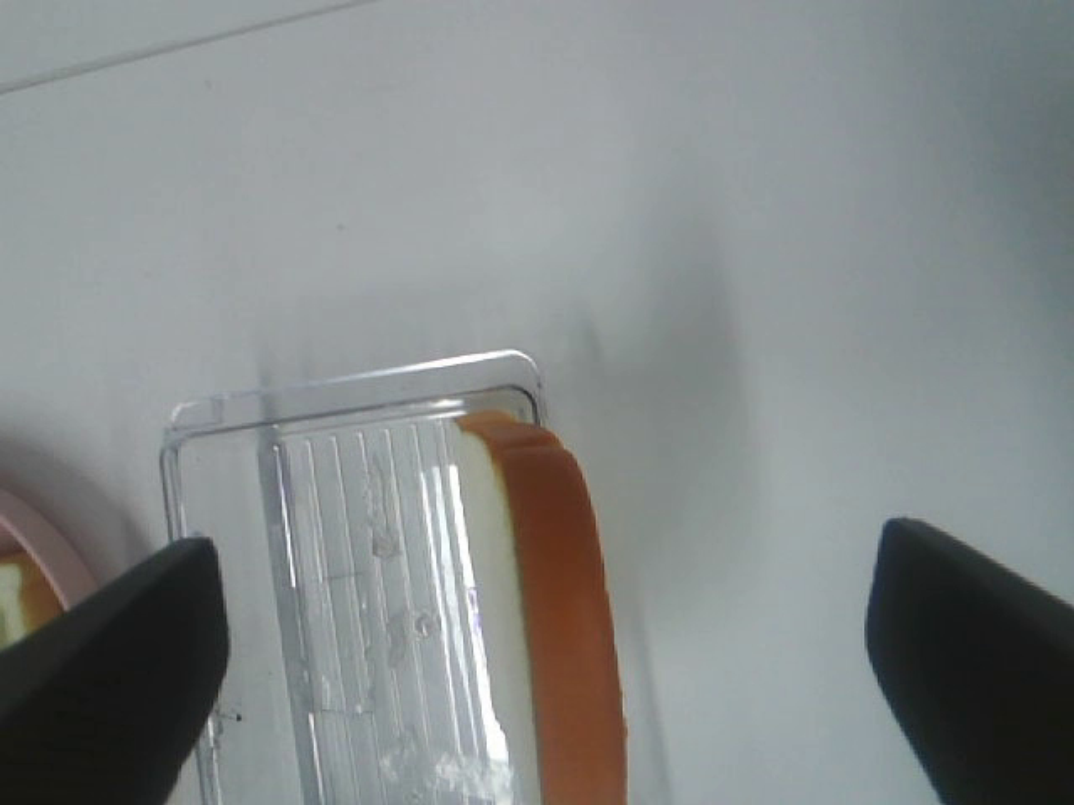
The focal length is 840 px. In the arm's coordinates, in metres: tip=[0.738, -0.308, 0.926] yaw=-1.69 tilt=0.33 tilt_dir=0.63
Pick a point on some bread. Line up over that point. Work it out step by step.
Bread: at (27, 599)
Where the gripper would land: (645, 396)
Gap right in the image ≈ -0.232 m
Gap up in the image ≈ -0.082 m
Image right, in the arm's axes = (cos(yaw), sin(yaw)) = (cos(-1.69), sin(-1.69)) = (-0.119, -0.993)
Image up, in the arm's axes = (-sin(yaw), cos(yaw)) = (0.993, -0.119)
Move = gap right × image right + gap up × image up = -0.232 × (-0.119, -0.993) + (-0.082) × (0.993, -0.119) = (-0.054, 0.240) m
Goal = tip + move = (0.738, -0.308) + (-0.054, 0.240) = (0.684, -0.068) m
Distance to move = √((-0.054)² + 0.240²) = 0.246 m
Lined up before the move (within 0.02 m)? 0.246 ≥ 0.02, so no
